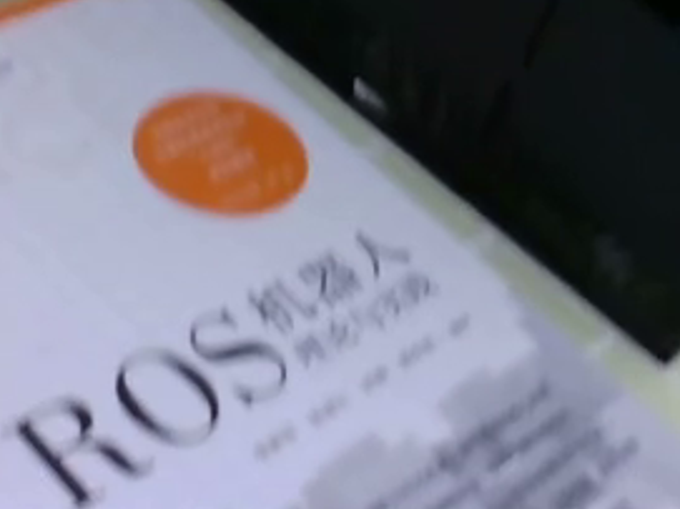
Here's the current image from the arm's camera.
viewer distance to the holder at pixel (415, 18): 0.461 meters
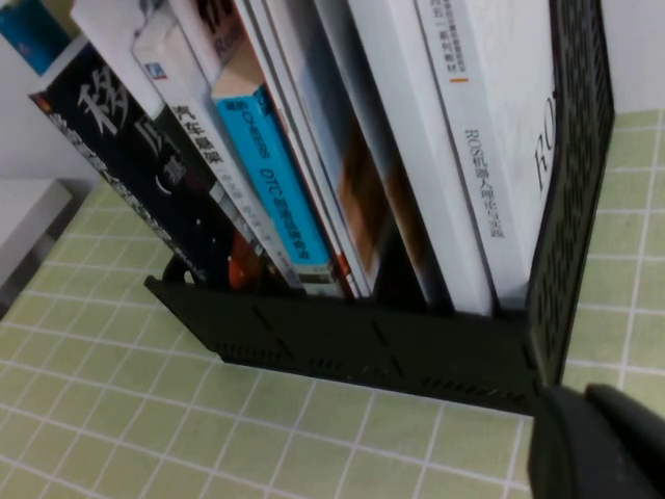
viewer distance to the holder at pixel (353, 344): 0.382 meters
